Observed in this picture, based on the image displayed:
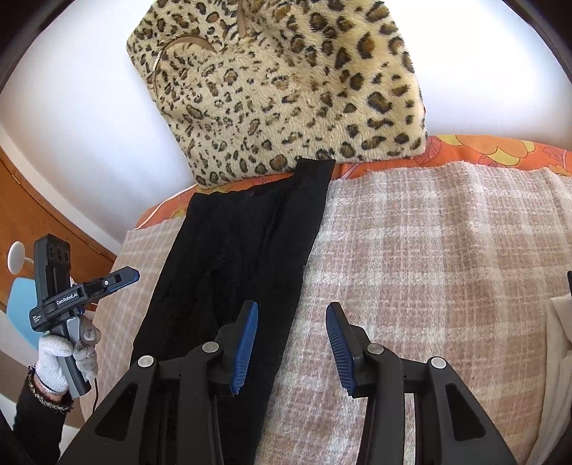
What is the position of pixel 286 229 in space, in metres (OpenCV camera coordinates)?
(-0.001, -0.016, 0.188)

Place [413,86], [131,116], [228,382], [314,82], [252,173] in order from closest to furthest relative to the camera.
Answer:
[228,382] → [413,86] → [314,82] → [252,173] → [131,116]

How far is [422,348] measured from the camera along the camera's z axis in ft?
0.348

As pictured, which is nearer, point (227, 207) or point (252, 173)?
point (227, 207)

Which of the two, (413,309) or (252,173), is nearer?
(413,309)

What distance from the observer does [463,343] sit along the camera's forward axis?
0.092 meters

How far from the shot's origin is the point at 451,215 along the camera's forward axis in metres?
0.137

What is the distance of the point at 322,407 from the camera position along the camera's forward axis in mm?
115

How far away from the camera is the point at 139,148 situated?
43.1 cm

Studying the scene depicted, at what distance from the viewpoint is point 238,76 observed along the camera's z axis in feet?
0.665

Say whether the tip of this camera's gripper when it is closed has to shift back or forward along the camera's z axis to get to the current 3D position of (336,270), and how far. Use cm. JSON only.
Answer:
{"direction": "forward", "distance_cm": 3.5}

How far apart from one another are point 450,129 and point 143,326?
0.503 meters

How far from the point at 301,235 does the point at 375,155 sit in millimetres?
120

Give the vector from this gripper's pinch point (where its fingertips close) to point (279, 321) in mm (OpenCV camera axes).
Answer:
(-8, 15, 22)

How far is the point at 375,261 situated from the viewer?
0.501 feet

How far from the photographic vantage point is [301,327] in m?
0.153

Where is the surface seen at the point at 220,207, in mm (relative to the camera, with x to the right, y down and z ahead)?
(-81, -49, 252)

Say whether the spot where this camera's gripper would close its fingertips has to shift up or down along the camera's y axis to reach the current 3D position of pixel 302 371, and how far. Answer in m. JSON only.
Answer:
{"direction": "down", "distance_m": 0.047}

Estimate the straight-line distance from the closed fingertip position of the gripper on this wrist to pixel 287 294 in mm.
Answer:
31

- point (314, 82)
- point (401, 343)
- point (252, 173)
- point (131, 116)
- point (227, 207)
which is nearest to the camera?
point (401, 343)

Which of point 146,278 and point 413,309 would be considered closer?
point 413,309

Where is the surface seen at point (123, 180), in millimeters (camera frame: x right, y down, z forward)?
(-568, -236, 580)

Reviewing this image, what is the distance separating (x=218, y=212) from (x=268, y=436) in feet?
0.748

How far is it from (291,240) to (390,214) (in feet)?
0.281

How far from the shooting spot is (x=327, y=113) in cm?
19.7

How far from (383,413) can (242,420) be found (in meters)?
0.120

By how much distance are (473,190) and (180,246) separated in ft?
1.112
